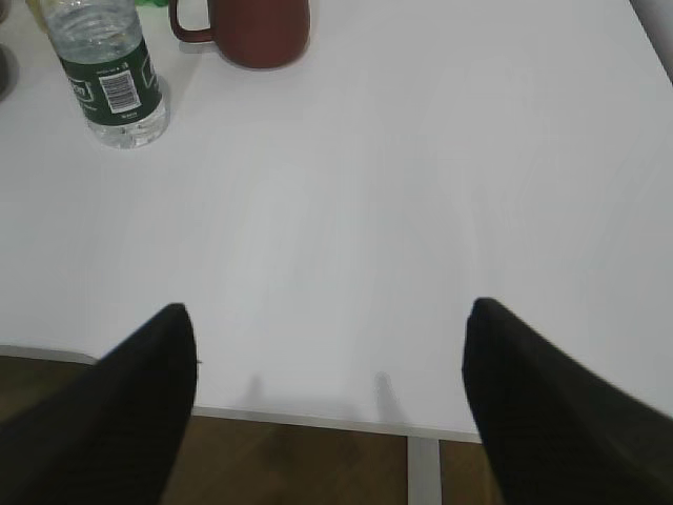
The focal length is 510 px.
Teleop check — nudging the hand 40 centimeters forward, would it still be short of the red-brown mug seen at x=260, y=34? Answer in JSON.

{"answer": false}

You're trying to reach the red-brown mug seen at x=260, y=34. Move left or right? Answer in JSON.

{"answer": "left"}

